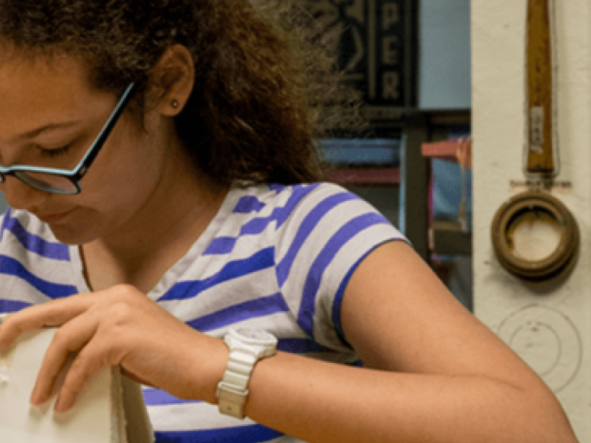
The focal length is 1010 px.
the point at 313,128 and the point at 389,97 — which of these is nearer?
the point at 313,128

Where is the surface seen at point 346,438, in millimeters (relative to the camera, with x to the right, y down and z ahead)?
(42, 182, 855)

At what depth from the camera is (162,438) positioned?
40.2 inches

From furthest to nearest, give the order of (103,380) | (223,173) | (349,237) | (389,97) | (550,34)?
1. (389,97)
2. (550,34)
3. (223,173)
4. (349,237)
5. (103,380)

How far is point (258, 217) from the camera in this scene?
3.71ft

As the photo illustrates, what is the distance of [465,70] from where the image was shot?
483 cm

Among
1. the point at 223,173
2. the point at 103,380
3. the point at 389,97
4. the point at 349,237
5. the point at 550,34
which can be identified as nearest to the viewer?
the point at 103,380

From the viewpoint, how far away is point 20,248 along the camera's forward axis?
121 cm

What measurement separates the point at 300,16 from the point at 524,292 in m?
0.91

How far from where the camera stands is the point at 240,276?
109 centimetres

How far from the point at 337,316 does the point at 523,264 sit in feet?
3.50

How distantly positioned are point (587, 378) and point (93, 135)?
1.35 meters

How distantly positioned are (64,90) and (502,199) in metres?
1.29

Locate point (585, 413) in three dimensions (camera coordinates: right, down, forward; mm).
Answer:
(561, 375, 2033)

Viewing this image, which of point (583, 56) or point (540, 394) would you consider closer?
point (540, 394)

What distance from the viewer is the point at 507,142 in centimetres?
208

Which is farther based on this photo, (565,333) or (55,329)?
(565,333)

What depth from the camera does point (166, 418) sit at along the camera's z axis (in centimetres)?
102

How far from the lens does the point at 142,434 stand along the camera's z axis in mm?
908

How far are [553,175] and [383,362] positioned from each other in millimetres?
1154

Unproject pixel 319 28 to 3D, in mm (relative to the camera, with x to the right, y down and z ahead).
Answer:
(33, -268, 1412)

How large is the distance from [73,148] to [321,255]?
0.27m

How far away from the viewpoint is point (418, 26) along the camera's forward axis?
470cm
